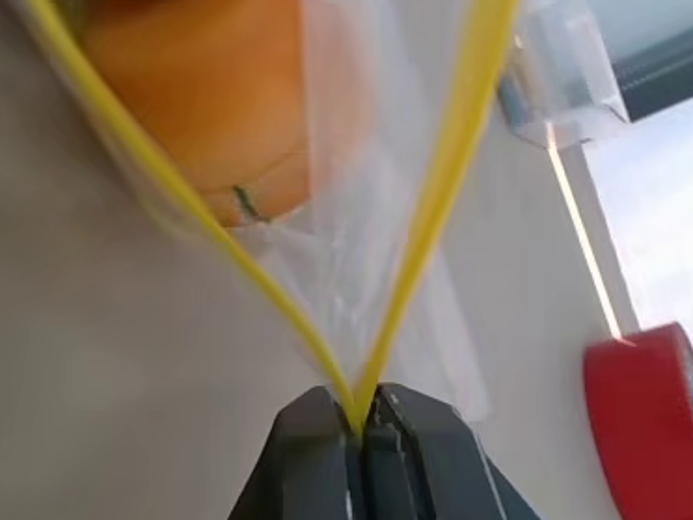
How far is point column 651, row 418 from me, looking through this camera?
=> 37.3cm
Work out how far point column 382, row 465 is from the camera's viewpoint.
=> 7.2cm
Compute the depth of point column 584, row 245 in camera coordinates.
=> 52.9cm
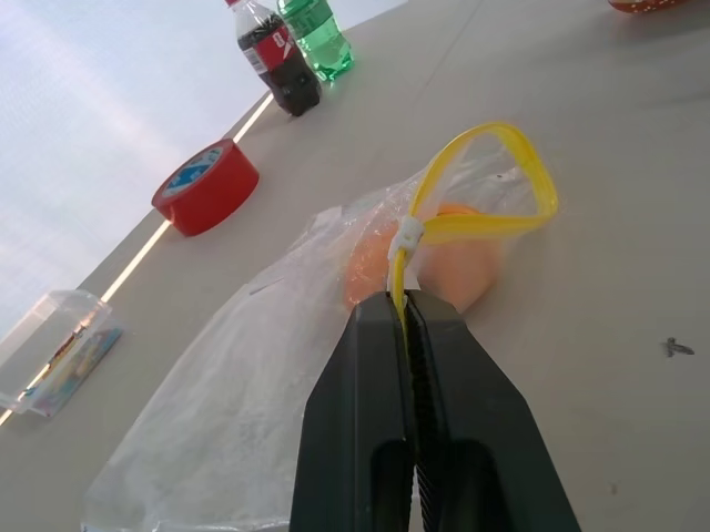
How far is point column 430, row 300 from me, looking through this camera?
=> 8.9cm
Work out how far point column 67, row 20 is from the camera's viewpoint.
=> 67.7cm
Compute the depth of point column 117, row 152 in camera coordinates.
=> 76.1cm
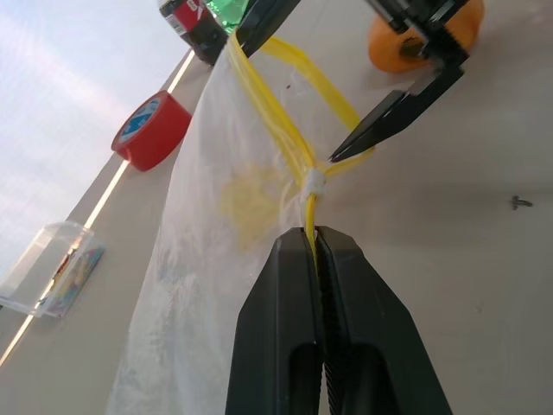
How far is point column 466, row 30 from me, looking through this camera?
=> 20.6cm
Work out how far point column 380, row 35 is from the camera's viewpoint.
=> 23.3cm
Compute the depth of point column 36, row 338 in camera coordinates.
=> 37.8cm
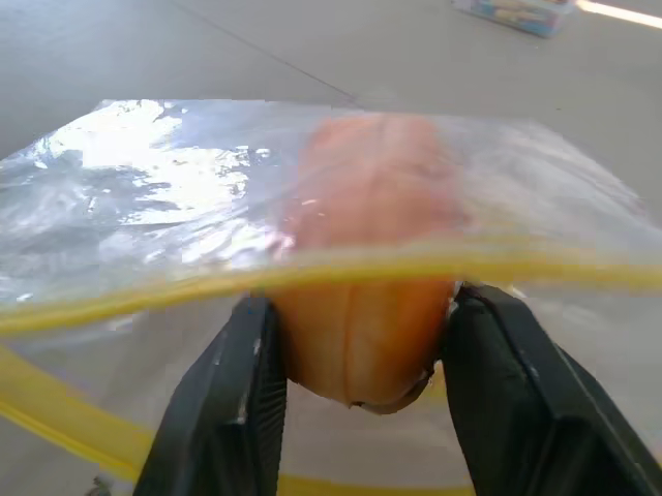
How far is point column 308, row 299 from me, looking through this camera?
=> 7.2cm
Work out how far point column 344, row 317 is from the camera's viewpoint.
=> 7.0cm
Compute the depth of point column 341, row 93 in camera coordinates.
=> 26.8cm
